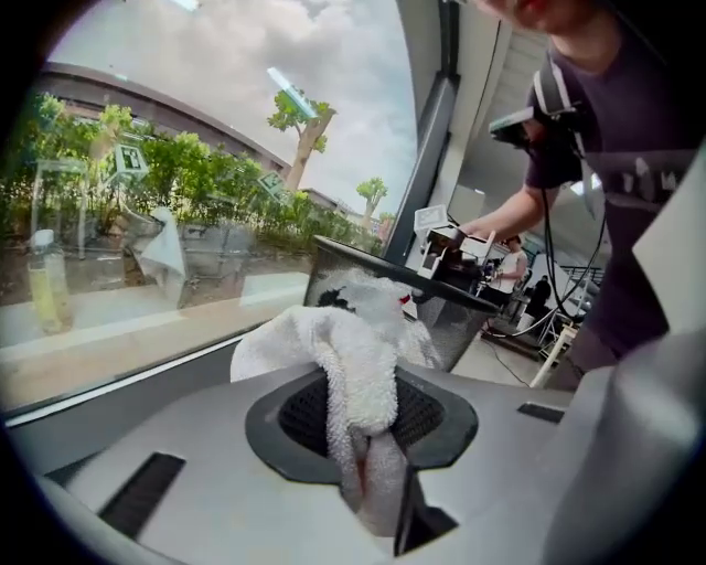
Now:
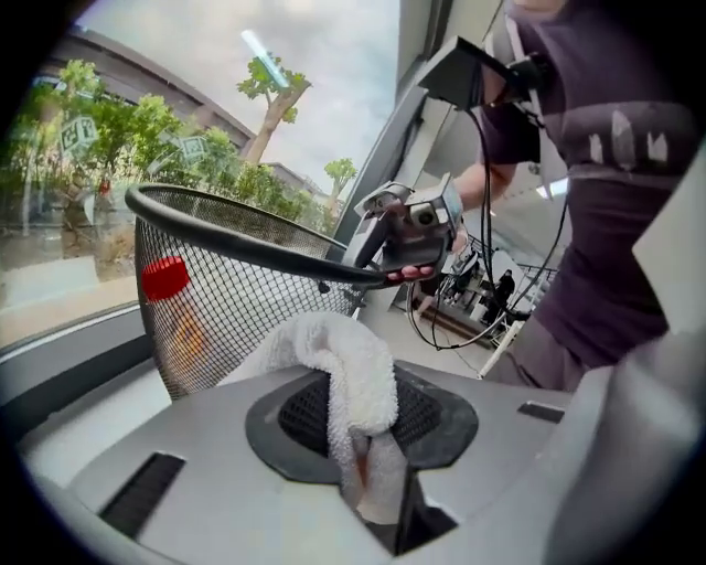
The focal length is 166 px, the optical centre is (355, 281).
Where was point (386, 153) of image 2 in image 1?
[426, 174]
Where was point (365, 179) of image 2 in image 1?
[410, 200]
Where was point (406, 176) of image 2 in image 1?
[442, 190]
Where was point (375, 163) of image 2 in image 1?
[417, 185]
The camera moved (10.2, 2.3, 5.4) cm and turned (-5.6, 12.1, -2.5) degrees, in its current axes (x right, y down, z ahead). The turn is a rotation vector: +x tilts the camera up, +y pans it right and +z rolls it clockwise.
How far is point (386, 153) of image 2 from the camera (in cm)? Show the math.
Match in image 1: (426, 174)
Lens distortion: too large to triangulate
Depth ≈ 86.6 cm
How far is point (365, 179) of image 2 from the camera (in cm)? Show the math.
Match in image 1: (410, 200)
Lens distortion: too large to triangulate
Depth ≈ 90.6 cm
